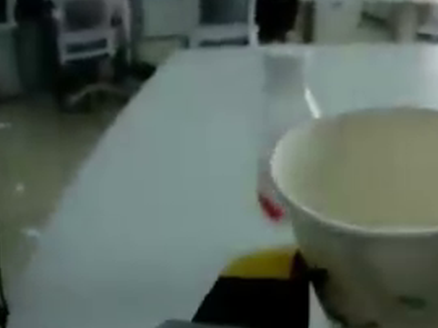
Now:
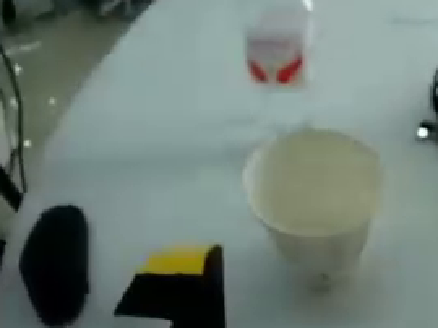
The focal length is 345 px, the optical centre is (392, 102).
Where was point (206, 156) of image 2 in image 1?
hidden
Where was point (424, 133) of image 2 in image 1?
out of view
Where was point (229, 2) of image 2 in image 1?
[208, 111]
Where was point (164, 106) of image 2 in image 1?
[156, 232]
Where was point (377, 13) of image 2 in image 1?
hidden
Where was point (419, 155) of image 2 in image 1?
out of view
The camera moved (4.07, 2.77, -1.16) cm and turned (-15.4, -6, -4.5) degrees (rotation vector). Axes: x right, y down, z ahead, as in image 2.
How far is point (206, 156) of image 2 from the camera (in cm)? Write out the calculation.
Same point in image 1: hidden, so can't triangulate
Depth ≈ 26.1 cm
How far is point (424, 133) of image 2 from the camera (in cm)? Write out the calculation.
Same point in image 1: out of view, so can't triangulate
Depth ≈ 31.4 cm
